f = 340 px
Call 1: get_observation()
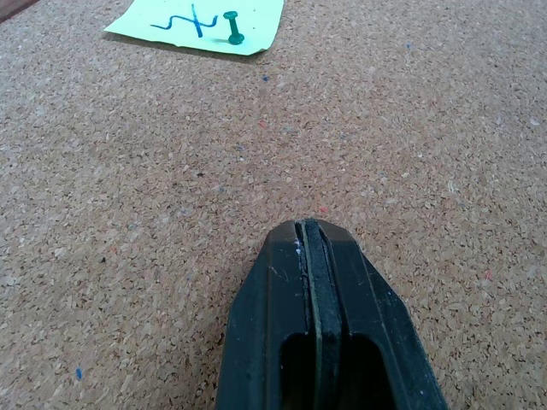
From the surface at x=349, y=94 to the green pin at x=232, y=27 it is 6.3 cm.
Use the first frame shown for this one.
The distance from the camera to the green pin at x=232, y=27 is 15.4 cm.
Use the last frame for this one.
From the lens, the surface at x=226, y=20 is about 16.7 cm away.
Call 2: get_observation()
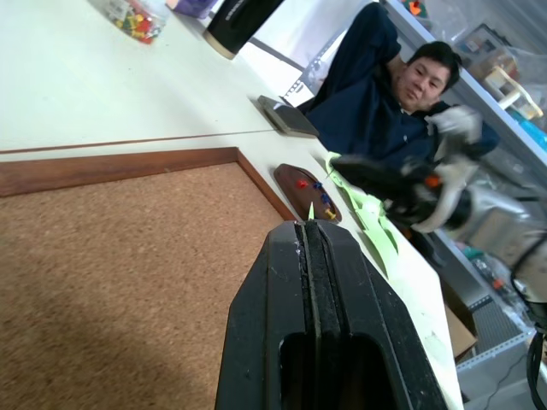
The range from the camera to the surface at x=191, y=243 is 20.7 cm.
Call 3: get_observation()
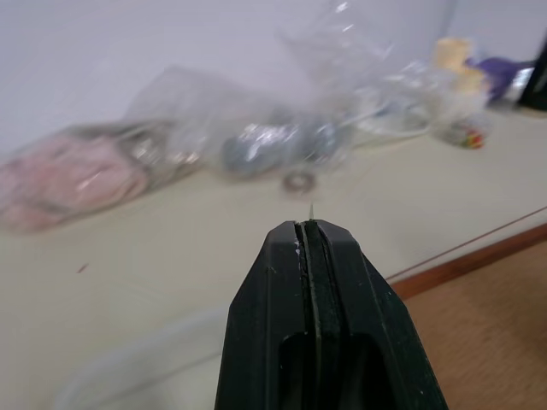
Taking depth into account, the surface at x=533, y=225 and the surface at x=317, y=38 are 38.0 cm apart.
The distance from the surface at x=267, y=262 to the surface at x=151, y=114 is 39.7 cm.
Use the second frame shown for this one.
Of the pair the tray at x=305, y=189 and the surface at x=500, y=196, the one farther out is the tray at x=305, y=189.
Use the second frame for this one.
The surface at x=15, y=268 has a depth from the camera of 12.7 cm.
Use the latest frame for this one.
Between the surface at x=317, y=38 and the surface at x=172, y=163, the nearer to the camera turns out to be the surface at x=172, y=163.
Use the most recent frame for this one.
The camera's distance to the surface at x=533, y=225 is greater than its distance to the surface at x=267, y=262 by 31.5 cm.
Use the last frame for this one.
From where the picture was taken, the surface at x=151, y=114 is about 41.5 cm away.
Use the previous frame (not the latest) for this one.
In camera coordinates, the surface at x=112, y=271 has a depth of 15.5 cm.
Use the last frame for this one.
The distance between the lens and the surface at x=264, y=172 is 44.0 cm.
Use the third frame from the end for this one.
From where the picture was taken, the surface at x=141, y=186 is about 11.3 cm away.
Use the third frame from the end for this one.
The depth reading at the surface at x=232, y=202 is 11.2 cm.
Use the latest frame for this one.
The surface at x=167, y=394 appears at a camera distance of 23.4 cm.
